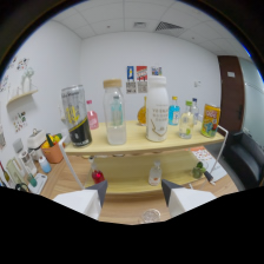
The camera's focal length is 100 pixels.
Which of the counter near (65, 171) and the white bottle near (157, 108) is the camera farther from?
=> The counter
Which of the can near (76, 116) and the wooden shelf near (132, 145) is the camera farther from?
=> The wooden shelf
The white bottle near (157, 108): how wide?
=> Approx. 46 mm
